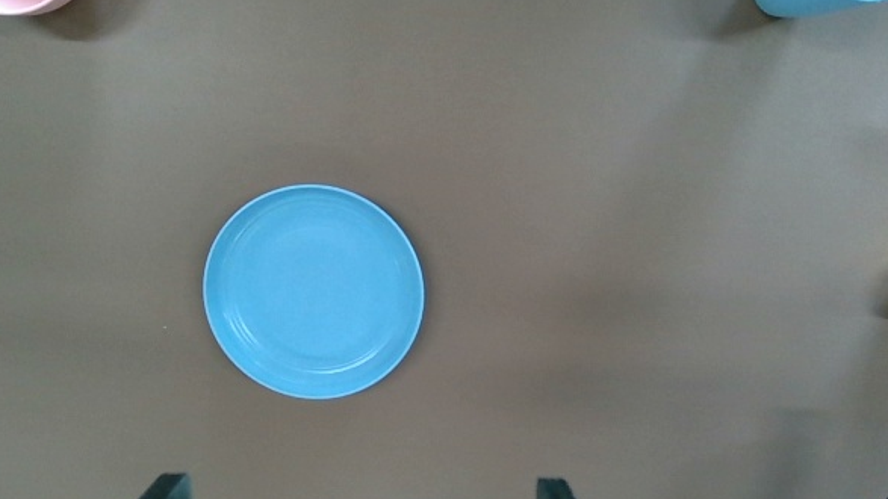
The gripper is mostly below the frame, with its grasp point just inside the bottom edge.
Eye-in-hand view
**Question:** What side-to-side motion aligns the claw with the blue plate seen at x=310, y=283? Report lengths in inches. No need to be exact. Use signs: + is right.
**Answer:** -3

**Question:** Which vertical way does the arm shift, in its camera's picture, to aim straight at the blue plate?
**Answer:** up

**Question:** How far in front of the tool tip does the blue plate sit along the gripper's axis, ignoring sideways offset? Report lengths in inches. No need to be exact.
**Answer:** 15

